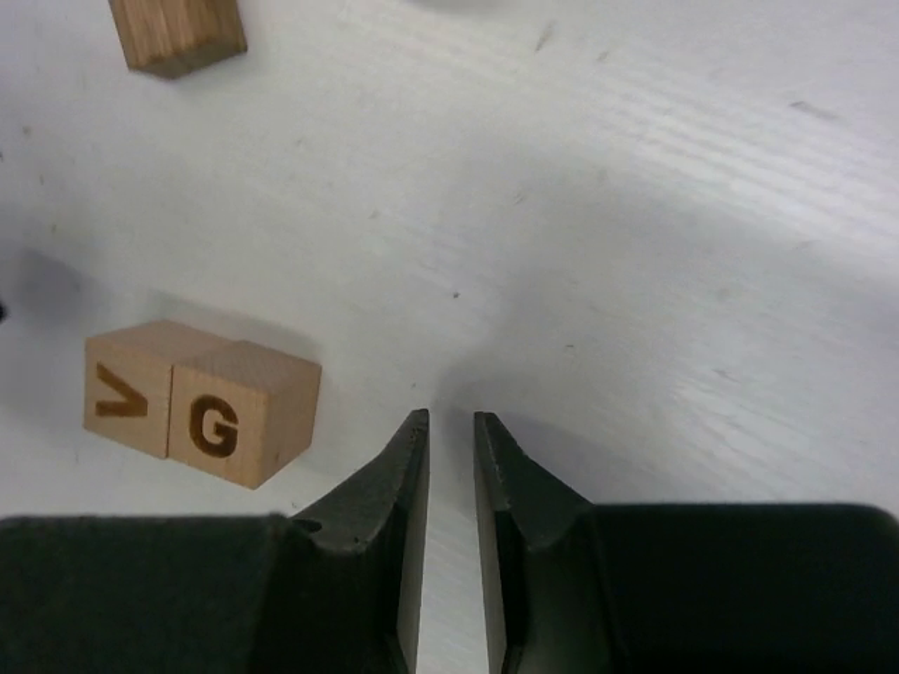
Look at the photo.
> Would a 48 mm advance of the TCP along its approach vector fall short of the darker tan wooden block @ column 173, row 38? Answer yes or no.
yes
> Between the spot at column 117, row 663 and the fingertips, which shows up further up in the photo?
the fingertips
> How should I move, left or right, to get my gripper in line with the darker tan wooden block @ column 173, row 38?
left
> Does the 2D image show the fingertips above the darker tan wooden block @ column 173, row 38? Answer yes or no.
no
